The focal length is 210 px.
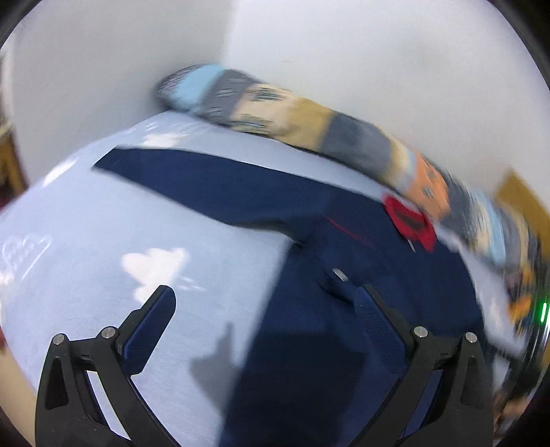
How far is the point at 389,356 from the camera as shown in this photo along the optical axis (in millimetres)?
63

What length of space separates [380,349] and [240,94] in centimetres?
67.9

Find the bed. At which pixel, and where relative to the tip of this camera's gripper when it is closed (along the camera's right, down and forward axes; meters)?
(86, 241), offset (-0.266, -0.011, 0.104)

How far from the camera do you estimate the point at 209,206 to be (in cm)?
34.0

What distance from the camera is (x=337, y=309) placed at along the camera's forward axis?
0.795 feet

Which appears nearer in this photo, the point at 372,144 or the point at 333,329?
the point at 333,329

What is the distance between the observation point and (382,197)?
526mm

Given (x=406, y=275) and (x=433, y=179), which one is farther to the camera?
(x=433, y=179)

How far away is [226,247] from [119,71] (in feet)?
2.084

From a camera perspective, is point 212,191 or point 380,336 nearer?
point 380,336

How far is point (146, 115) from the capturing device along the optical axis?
0.605 meters

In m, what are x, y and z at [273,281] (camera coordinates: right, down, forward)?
(0.012, 0.075, 0.274)

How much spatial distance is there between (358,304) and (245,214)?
0.261 metres

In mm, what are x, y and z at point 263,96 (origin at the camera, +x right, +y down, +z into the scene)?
(-3, -392, 561)

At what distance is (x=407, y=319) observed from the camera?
0.823 feet

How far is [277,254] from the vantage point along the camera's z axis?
0.309 meters

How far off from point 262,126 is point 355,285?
50.4 centimetres

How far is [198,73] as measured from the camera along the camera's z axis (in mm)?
568
